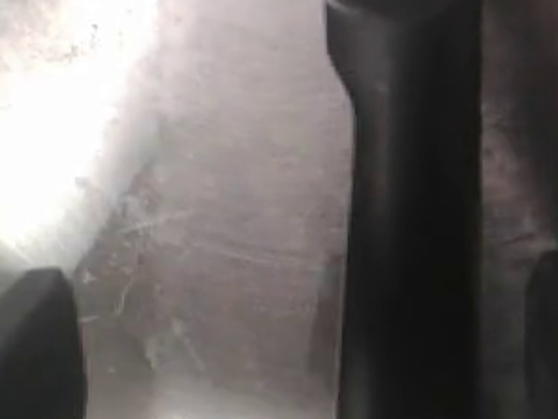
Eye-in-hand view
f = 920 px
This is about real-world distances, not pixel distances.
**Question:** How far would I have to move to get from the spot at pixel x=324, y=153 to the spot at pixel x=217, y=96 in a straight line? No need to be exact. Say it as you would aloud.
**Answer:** Twenty-one millimetres.

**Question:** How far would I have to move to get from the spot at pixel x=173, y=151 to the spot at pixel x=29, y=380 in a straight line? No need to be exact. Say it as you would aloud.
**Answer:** Sixty-five millimetres.

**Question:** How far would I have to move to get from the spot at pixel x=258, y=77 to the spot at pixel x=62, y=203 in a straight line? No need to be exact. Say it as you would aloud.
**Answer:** Forty-eight millimetres.

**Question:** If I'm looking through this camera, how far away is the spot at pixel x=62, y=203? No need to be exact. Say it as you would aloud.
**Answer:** One hundred seventy-two millimetres.

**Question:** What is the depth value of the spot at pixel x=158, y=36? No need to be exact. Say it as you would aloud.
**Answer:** One hundred fifty-four millimetres.

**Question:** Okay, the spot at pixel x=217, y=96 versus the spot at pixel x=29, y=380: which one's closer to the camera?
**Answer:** The spot at pixel x=29, y=380.

